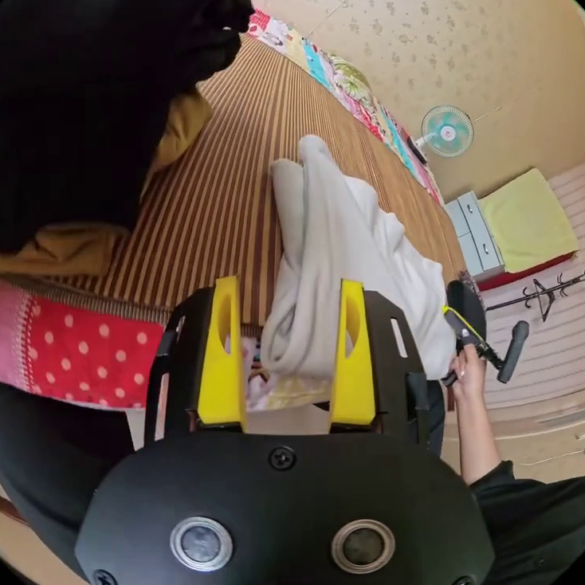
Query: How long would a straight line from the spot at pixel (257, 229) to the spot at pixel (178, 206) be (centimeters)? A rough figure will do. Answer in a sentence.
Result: As the crow flies, the spot at pixel (257, 229) to the spot at pixel (178, 206) is 13 cm.
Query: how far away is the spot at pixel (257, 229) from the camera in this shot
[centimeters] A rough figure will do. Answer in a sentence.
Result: In camera coordinates, the spot at pixel (257, 229) has a depth of 34 cm.
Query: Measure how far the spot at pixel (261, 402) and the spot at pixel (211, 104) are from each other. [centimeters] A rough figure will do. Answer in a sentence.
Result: The segment joining the spot at pixel (261, 402) and the spot at pixel (211, 104) has a length of 58 cm.
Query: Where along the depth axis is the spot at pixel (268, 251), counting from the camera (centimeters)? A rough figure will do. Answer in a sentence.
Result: The estimated depth of the spot at pixel (268, 251) from the camera is 34 cm.
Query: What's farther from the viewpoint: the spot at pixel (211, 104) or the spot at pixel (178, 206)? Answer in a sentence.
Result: Of the two, the spot at pixel (211, 104) and the spot at pixel (178, 206), the farther is the spot at pixel (211, 104).
